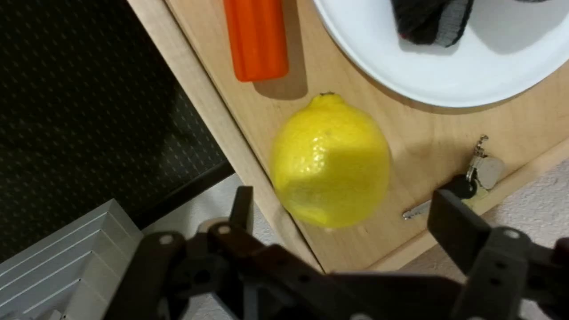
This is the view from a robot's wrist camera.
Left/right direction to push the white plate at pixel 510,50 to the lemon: left.
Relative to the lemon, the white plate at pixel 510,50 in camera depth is farther.
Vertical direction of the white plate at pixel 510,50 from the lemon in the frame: up
